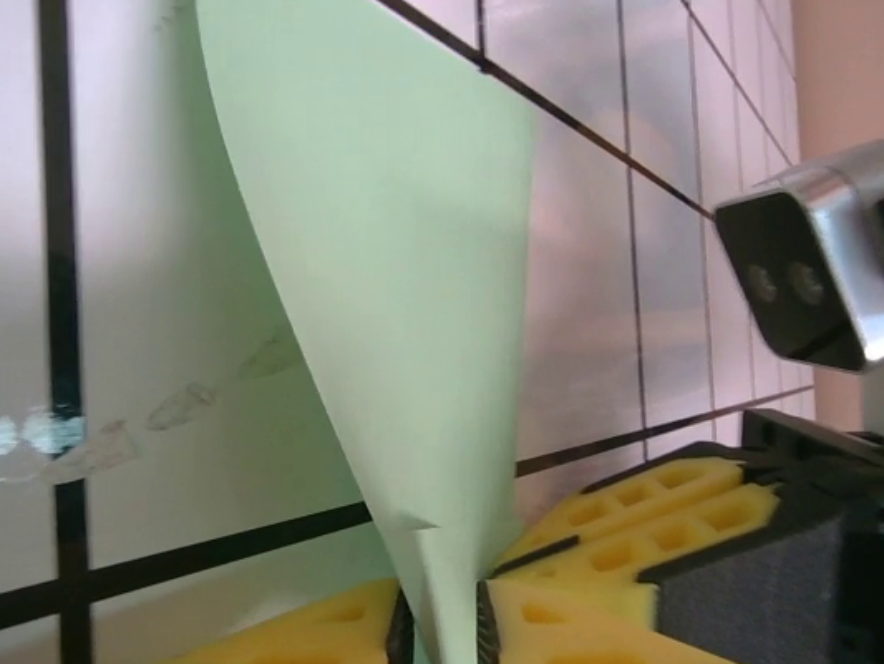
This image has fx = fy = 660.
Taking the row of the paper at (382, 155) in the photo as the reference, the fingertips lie below it.
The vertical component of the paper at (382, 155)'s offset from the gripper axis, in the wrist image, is 0.054 m up.
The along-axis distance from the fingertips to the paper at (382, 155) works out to 0.061 m.
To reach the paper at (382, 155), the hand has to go left.
